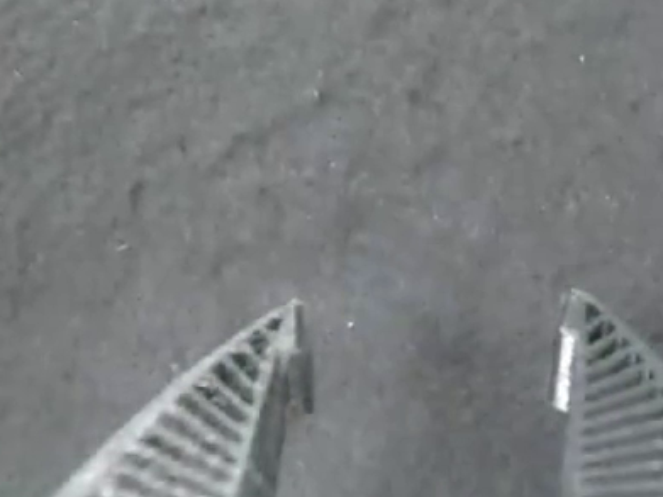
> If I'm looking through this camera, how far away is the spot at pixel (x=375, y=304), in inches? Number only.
6.2
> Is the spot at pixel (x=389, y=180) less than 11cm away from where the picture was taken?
No
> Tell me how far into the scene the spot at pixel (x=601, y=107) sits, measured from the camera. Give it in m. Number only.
0.162
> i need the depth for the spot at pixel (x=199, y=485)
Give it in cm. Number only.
9.3
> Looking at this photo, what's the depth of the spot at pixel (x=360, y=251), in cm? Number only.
16.1
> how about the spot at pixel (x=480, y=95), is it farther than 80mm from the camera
Yes
